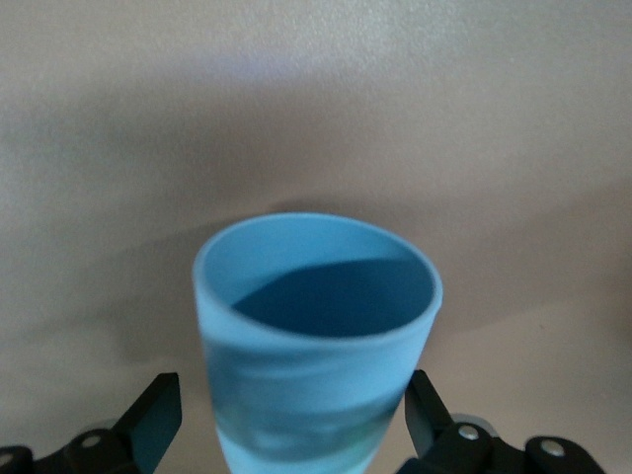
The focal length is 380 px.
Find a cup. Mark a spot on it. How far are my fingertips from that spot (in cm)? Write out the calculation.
Where the fingertips would meet: at (293, 377), depth ≈ 16.4 cm
Cup: at (319, 305), depth ≈ 16.6 cm
Ahead = object depth - fingertip depth = 16.6 - 16.4 = 0.2 cm
Right of the fingertips ≈ 1.1 cm
Down from the fingertips ≈ -3.1 cm
Straight-line distance = √(ahead² + right² + down²) = √(0.2² + 1.1² + (-3.1)²) = 3.3 cm
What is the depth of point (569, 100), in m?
0.141
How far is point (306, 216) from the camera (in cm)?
15.0
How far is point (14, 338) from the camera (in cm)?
16.6
